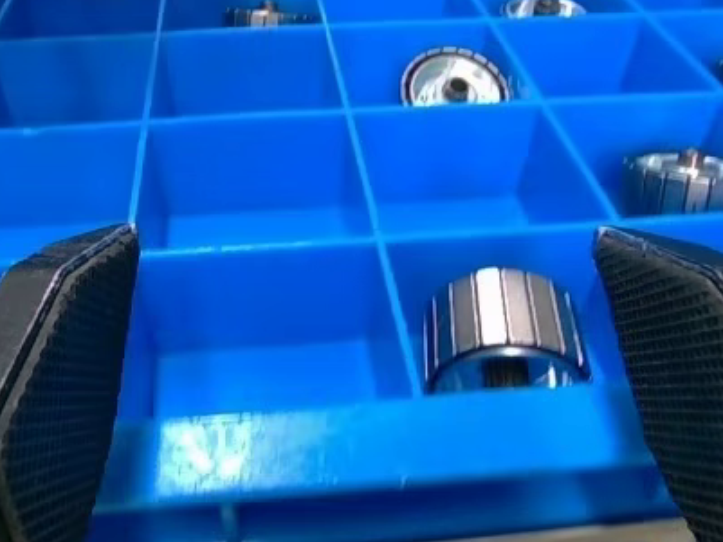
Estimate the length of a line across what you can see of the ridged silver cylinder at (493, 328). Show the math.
Actual span ≈ 3.0 cm
Endpoints: (425, 332), (576, 324)
Span in pixels = √((576 - 425)² + (332 - 324)²) = 151 px
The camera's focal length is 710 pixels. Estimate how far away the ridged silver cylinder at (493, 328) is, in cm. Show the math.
Depth = focal length · actual span / span in pixels = 710 · 3.0 / 151 = 14.1 cm
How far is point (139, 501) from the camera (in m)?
0.09
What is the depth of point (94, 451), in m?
0.08
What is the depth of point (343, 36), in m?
0.22
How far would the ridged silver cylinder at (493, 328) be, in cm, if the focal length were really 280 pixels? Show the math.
Depth = focal length · actual span / span in pixels = 280 · 3.0 / 151 = 5.6 cm
